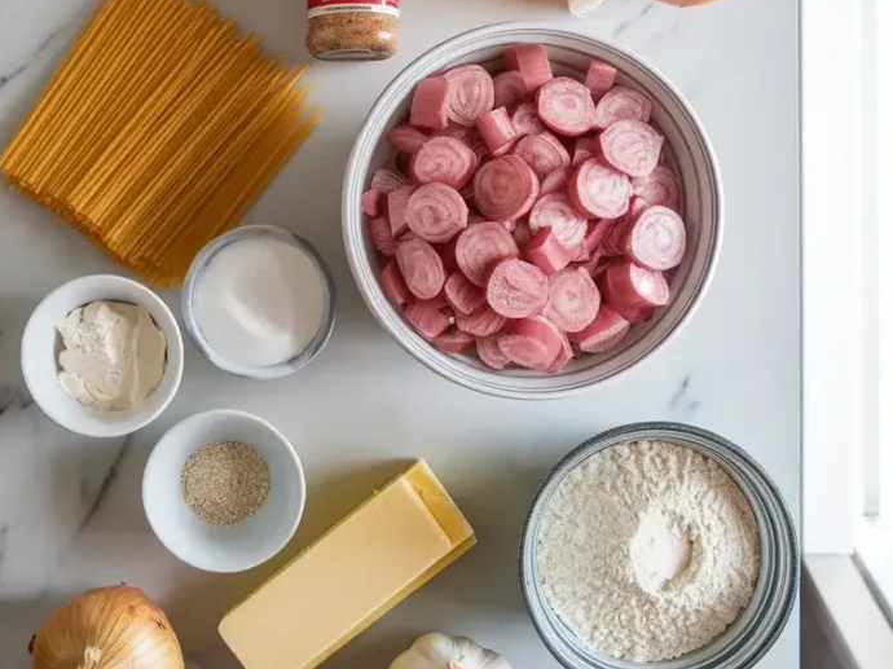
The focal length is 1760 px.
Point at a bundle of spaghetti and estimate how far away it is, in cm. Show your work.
Position in the image: (158, 127)
Edges: (67, 221), (247, 34)
Apparent size = sqrt((247 - 67)^2 + (221 - 34)^2) = 260 px
True size: about 12.9 cm
Distance from the camera = focal length * true size / apparent size = 1760 * 12.9 / 260 = 87.3 cm
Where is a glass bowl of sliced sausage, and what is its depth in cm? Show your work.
Position in the image: (531, 210)
Edges: (344, 181), (718, 240)
Apparent size = sqrt((718 - 344)^2 + (240 - 181)^2) = 379 px
True size: about 17.6 cm
Distance from the camera = focal length * true size / apparent size = 1760 * 17.6 / 379 = 81.7 cm
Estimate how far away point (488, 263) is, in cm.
81.6
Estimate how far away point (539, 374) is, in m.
0.820
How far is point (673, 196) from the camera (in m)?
0.833
